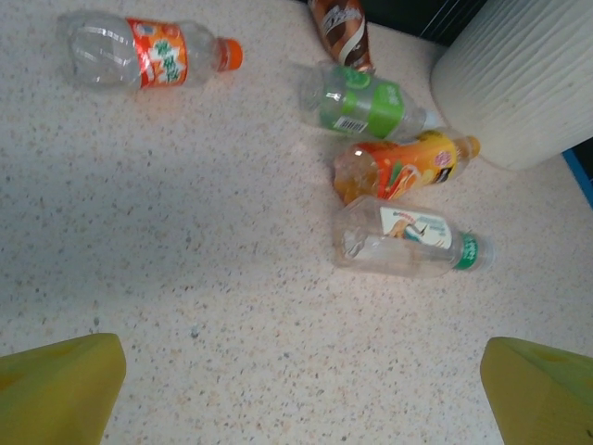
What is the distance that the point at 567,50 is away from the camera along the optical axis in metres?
0.37

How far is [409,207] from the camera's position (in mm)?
321

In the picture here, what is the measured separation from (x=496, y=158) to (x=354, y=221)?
30.6 cm

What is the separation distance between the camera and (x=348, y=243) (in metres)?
0.32

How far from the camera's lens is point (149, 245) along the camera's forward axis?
270mm

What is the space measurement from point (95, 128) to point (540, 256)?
0.53 meters

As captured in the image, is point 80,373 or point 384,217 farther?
point 384,217

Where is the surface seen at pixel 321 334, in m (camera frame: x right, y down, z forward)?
(0.021, 0.092, 0.296)

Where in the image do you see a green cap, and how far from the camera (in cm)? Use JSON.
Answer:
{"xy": [467, 251], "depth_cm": 34.1}

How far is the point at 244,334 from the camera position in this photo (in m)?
0.27

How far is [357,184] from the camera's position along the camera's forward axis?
338 mm

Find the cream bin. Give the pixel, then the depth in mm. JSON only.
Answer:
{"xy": [518, 74], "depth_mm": 415}

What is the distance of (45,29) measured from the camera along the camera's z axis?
312 mm

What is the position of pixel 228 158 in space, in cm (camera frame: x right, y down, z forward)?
(-6.3, -5.8, 33.2)

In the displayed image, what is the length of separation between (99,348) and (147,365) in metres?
0.17

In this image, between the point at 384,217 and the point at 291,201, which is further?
the point at 291,201

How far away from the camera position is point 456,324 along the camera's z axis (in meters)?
0.36

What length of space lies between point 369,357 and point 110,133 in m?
0.28

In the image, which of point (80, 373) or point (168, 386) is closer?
point (80, 373)
